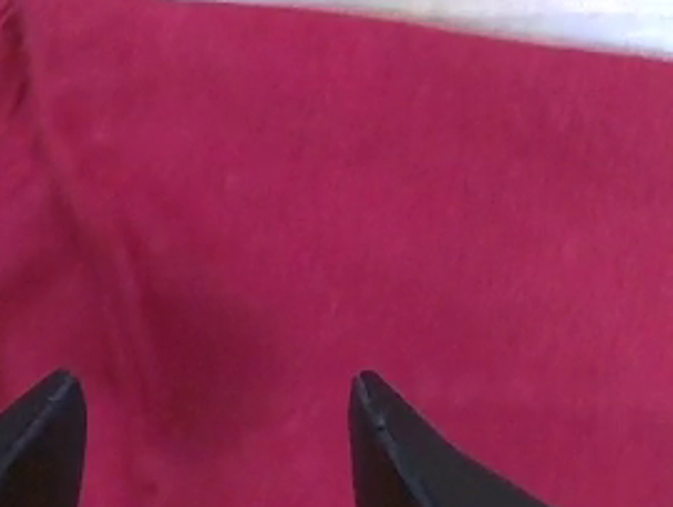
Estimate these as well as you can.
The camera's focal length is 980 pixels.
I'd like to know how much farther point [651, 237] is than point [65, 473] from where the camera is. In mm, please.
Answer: 64
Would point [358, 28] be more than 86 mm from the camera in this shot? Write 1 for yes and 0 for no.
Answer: 1
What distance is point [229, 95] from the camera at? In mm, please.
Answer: 187
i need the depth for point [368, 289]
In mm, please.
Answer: 194
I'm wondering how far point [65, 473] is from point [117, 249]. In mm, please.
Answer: 67
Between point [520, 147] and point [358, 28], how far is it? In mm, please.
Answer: 39
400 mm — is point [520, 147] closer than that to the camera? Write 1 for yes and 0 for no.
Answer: 1
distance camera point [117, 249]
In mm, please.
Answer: 190
